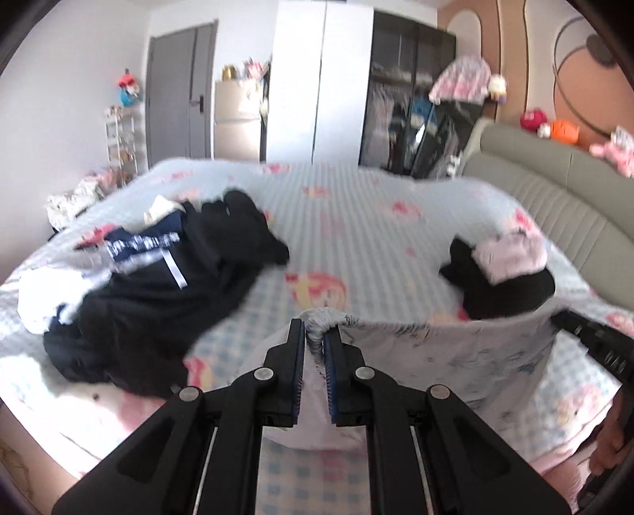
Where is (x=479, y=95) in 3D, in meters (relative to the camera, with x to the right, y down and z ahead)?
(1.122, -1.117, 1.040)

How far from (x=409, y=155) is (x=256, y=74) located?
1541 mm

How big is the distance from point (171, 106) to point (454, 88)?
9.177ft

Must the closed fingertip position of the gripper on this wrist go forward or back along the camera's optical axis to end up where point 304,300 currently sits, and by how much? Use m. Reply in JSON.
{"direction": "forward", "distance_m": 0.325}

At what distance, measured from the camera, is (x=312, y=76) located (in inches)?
59.77

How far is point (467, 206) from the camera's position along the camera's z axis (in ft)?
2.693

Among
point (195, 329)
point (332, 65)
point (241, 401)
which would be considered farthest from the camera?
point (332, 65)

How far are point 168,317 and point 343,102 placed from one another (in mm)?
1950

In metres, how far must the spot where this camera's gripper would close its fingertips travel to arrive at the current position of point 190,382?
0.240

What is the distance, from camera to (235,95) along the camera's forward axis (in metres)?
1.655

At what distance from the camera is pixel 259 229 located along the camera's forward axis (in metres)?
0.544

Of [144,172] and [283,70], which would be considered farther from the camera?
[144,172]

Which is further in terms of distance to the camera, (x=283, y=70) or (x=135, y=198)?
(x=283, y=70)

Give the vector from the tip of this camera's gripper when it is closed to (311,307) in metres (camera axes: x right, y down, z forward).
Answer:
(0.001, 0.046, 0.311)

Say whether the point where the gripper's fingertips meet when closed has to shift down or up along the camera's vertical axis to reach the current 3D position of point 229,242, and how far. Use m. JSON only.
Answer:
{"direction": "up", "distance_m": 0.075}

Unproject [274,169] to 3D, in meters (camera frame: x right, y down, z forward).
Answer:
(-0.185, -0.470, 1.164)

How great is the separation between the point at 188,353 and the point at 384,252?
1.684 feet

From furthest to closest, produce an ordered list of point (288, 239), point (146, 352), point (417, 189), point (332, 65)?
point (332, 65) → point (417, 189) → point (288, 239) → point (146, 352)

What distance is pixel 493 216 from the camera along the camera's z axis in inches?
28.50

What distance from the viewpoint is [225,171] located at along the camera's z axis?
1.065 m

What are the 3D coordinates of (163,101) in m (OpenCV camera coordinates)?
(-1.684, -1.835, 1.942)

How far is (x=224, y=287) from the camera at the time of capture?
1.415 feet

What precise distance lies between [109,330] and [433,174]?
2.362 m

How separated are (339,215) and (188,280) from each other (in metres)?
0.534

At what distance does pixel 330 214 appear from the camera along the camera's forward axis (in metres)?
0.802

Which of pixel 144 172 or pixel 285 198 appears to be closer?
pixel 285 198

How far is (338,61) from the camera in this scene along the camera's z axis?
1.440 metres
